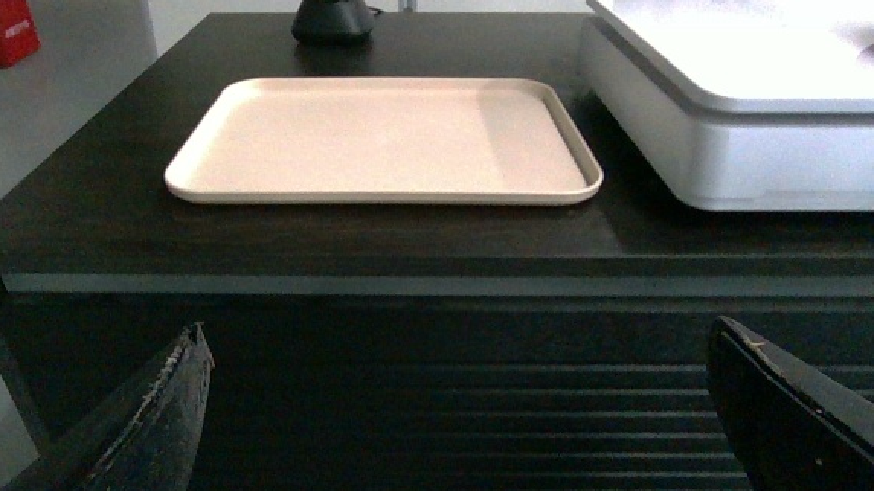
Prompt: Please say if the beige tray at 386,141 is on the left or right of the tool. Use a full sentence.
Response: With respect to the fingers, the beige tray at 386,141 is located on the left.

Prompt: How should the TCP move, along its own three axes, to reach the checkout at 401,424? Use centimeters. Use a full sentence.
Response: I can touch the checkout at 401,424 with my fingertips by moving 0.7 centimetres left, 27.5 centimetres down and 21.3 centimetres forward.

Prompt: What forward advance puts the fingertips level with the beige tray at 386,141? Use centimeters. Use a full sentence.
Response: The gripper's remaining advance to be level with the beige tray at 386,141 is 38.1 centimetres.

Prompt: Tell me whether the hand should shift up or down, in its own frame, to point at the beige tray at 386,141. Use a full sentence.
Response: For pointing at the beige tray at 386,141, the required vertical shift in the gripper's own frame is down.

